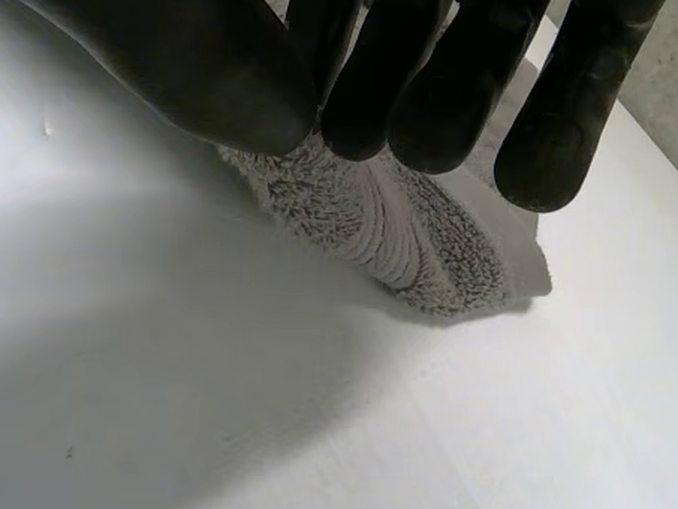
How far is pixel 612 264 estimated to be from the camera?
400 mm

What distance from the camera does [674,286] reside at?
43.4 centimetres

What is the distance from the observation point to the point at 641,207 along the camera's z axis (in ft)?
1.613

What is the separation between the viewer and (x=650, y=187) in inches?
20.88

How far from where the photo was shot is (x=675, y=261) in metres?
0.466

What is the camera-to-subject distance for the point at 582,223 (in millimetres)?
408

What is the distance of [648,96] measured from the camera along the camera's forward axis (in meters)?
0.613
